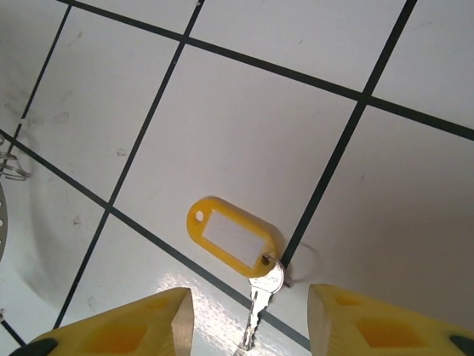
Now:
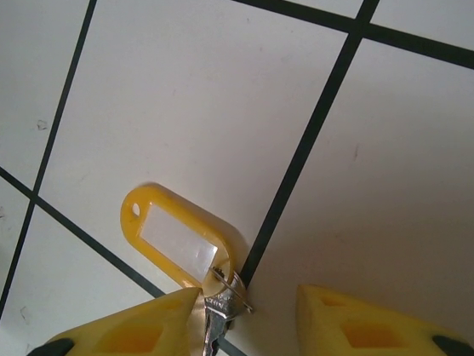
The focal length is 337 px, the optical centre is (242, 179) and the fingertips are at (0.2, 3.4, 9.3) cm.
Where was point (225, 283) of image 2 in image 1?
[270, 267]
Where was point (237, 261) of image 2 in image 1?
[279, 250]
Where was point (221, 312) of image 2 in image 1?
[265, 290]
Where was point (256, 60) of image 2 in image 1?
[294, 114]
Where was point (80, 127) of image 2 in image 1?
[154, 155]
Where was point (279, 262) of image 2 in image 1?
[312, 251]
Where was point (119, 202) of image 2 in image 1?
[186, 210]
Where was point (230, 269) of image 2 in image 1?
[273, 257]
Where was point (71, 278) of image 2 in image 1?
[138, 271]
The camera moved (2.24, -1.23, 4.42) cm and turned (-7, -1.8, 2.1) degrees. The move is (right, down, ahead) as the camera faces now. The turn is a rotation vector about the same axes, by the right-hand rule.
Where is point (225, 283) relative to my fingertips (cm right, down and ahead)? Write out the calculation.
Same point in image 1: (270, 267)
Lens distortion: small
Corrected for the turn = (270, 267) rotated by (7, 1.8, -2.1) degrees = (282, 223)
Shift in y = 223 − 283 = -60 px
Pixels from centre = 223 − 179 = 44 px
Depth = (focal length × move down − pixels from centre × move ahead) ÷ shift = (337 × (-1.23) − 44 × 4.42) ÷ (-60) = (-414.51 − 194.48) ÷ (-60) = -608.99 ÷ (-60) = 10.1 cm
Right of the camera = (x − centre x) × depth ÷ focal length = (225 − 242) × 10.1 ÷ 337 = -0.5 cm
Down from the camera = (y − centre y) × depth ÷ focal length = (283 − 179) × 10.1 ÷ 337 = 3.1 cm
From the fingertips = (right, down, depth) − fingertips = (-0.5, 3.1, 10.1) − (0.2, 3.4, 9.3) = (-0.7, -0.3, 0.8) cm
Between the fingers? maybe
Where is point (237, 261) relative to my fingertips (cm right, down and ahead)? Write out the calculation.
Same point in image 1: (279, 250)
Lens distortion: small
Corrected for the turn = (279, 250) rotated by (7, 1.8, -2.1) degrees = (291, 207)
Shift in x = 291 − 237 = 54 px
Pixels from centre = 291 − 242 = 49 px
Depth = (focal length × move right − pixels from centre × move ahead) ÷ shift = (337 × 2.24 − 49 × 4.42) ÷ 54 = (754.88 − 216.58) ÷ 54 = 538.3 ÷ 54 = 10.0 cm
Right of the camera = (x − centre x) × depth ÷ focal length = (237 − 242) × 10.0 ÷ 337 = -0.1 cm
Down from the camera = (y − centre y) × depth ÷ focal length = (261 − 179) × 10.0 ÷ 337 = 2.4 cm
From the fingertips = (right, down, depth) − fingertips = (-0.1, 2.4, 10.0) − (0.2, 3.4, 9.3) = (-0.3, -1.0, 0.7) cm
Between the fingers? maybe
